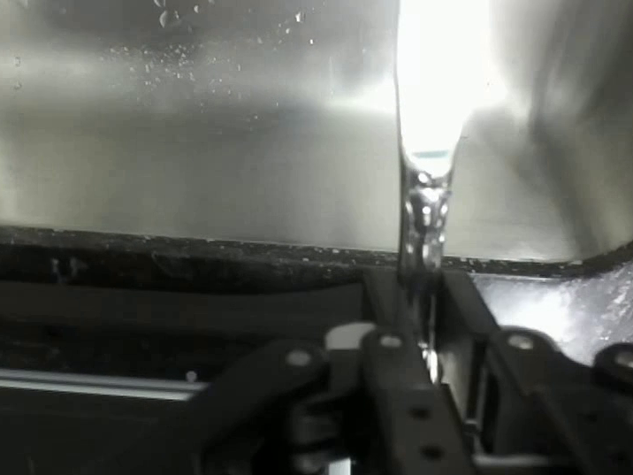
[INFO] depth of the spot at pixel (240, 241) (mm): 308
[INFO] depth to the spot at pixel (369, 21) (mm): 359
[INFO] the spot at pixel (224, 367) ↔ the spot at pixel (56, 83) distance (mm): 224
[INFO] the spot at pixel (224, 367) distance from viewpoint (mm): 268
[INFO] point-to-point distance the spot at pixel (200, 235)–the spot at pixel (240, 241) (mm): 29
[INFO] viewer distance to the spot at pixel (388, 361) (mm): 121
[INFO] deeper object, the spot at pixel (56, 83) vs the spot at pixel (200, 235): spot at pixel (56, 83)
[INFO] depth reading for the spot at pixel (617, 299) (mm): 303
